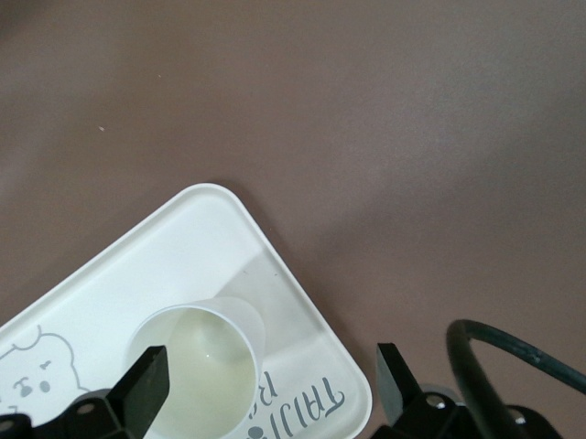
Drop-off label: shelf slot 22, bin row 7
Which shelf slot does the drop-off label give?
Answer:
The label gives shelf slot 22.
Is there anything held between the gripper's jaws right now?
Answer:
No, the black jaws are apart and don't appear to be holding anything.
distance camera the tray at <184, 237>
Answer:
0.277 m
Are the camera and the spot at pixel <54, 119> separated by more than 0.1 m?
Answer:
yes
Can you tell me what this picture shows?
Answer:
A white cup stands on a white tray with a cartoon drawing and lettering, on a plain brown surface, with black gripper parts and a dark cable at the bottom edge.
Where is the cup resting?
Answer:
On the white tray
